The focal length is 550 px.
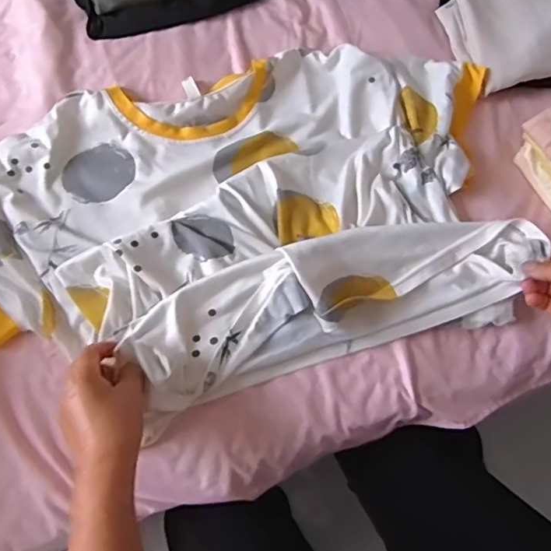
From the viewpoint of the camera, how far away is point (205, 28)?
0.738m

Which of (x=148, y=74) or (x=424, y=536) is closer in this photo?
(x=424, y=536)

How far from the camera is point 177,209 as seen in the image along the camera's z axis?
64.0 centimetres

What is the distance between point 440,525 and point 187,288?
0.371 m

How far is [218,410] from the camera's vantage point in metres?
0.572

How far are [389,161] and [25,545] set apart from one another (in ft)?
1.820

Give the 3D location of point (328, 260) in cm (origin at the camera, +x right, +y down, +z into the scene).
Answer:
(5.5, -1.7, 57.0)

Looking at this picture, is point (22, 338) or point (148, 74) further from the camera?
point (148, 74)

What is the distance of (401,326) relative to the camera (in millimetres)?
596

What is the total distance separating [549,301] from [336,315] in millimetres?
219

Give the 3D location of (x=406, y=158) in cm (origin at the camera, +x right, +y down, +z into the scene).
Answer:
(15.6, -14.0, 63.7)

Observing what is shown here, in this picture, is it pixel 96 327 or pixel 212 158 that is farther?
pixel 212 158

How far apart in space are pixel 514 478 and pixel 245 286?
0.566m

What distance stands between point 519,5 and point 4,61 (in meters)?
0.687

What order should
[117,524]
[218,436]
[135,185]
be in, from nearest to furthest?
1. [117,524]
2. [218,436]
3. [135,185]

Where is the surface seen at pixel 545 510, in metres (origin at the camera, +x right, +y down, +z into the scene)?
(0.392, 0.336, 0.829)

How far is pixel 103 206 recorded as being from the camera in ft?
2.097

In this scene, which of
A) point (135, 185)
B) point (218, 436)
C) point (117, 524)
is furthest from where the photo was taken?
point (135, 185)

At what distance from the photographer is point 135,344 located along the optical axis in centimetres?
54.0

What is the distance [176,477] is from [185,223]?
25.9 centimetres

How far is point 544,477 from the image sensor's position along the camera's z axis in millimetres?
837

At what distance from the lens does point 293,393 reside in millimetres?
578

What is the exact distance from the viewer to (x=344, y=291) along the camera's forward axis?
22.61 inches
